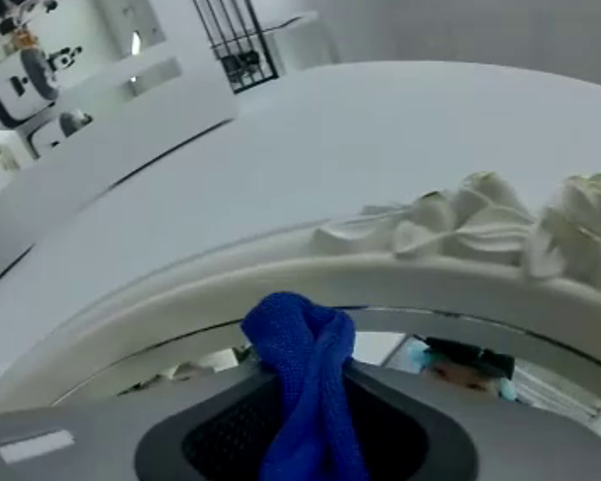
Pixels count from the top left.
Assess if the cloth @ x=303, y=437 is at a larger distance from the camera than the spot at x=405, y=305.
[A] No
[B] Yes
A
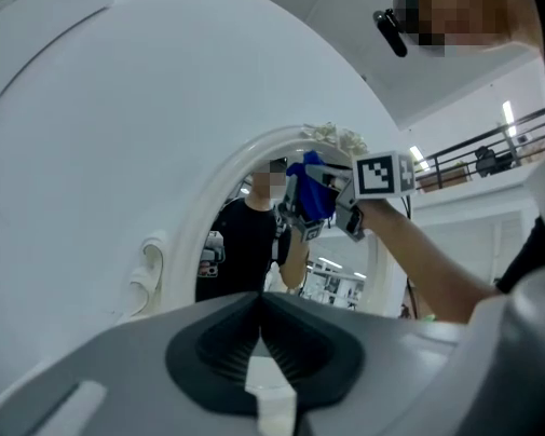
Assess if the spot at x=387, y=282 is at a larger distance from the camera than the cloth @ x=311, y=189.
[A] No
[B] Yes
B
